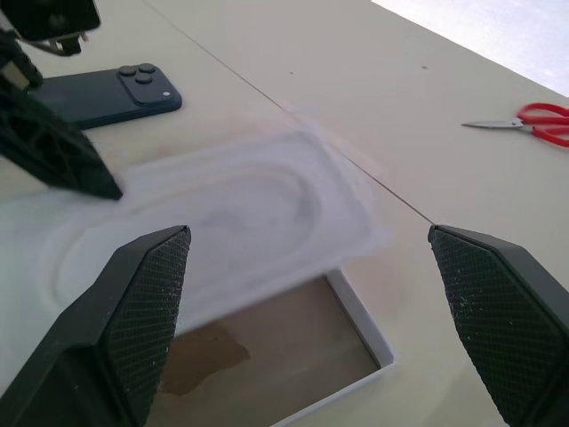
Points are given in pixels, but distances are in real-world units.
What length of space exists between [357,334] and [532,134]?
33.9 centimetres

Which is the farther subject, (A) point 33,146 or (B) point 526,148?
(B) point 526,148

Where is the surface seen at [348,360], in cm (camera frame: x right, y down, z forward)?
(3.7, 8.0, 19.0)

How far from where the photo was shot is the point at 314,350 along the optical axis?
0.625 ft

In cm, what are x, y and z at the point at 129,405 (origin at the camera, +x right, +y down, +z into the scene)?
(-2.7, 3.4, 6.2)

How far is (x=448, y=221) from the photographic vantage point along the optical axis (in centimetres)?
28.1

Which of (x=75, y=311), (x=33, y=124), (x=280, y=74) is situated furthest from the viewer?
(x=280, y=74)

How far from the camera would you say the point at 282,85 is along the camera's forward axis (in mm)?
397

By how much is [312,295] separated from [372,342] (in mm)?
42

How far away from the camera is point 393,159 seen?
1.074ft

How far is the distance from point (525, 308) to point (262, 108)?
326 mm

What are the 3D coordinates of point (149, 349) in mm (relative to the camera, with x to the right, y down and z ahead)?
(-26, 27, 70)

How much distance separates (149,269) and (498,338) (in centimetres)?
7.3

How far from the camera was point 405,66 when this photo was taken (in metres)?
0.469

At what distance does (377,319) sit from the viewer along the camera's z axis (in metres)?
0.208

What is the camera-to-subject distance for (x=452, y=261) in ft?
0.293

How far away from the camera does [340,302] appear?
0.689 ft

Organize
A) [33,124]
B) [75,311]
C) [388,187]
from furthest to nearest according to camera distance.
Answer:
1. [388,187]
2. [33,124]
3. [75,311]

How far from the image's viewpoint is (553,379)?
0.060 m

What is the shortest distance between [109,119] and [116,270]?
0.914 feet

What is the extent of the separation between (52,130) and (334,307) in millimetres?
172

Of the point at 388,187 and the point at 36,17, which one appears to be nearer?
the point at 36,17
